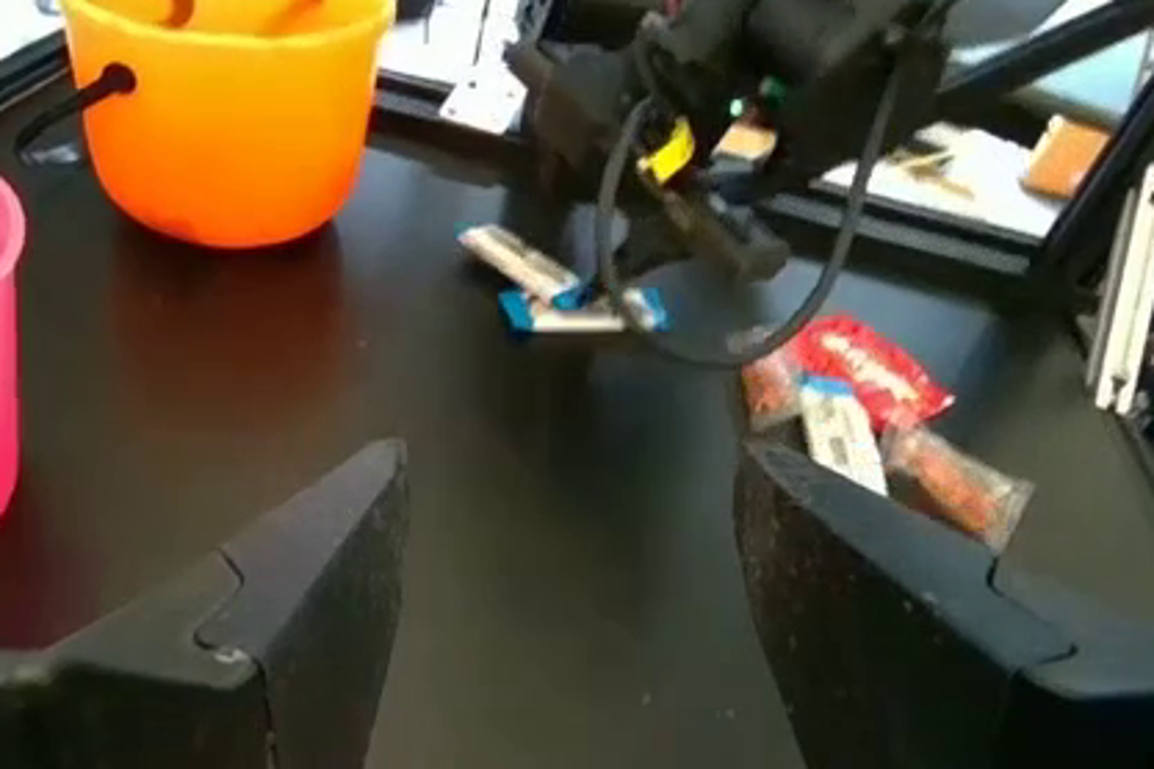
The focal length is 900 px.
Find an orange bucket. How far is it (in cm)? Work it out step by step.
Position in the image: (222, 181)
Edges: (70, 52), (367, 119)
Apparent size = √((367 − 70)² + (119 − 52)²) = 304 px
True size ≈ 14.9 cm
Depth = focal length × true size / apparent size = 900 × 14.9 / 304 = 44.1 cm
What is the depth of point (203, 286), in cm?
47.9
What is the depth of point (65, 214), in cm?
50.9
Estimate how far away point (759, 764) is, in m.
0.315
